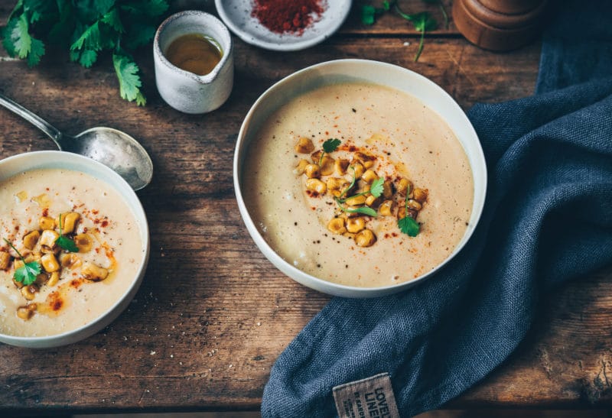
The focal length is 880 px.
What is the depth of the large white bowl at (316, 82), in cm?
62.1
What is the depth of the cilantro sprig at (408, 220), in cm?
58.8
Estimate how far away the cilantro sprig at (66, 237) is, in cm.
58.1
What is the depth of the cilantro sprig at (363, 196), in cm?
59.3
